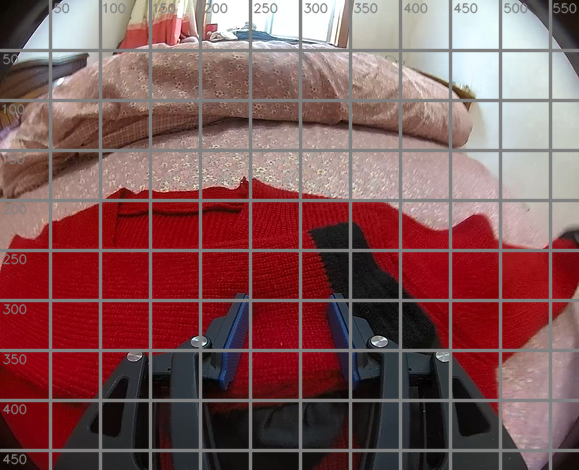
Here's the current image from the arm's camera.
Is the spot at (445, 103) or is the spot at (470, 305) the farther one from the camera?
The spot at (445, 103)
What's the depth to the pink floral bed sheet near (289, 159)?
26.7 cm
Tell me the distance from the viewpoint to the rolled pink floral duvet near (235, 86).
28.0 cm
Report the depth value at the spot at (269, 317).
11.6 cm
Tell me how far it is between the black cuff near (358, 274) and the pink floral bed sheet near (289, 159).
18.9 cm
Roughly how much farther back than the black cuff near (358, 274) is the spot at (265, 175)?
10.7 cm
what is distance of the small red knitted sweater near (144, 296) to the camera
11.5 cm
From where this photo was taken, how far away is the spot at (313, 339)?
10.4 cm
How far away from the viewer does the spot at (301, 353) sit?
9.7 cm
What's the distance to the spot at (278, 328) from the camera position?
11.1 cm
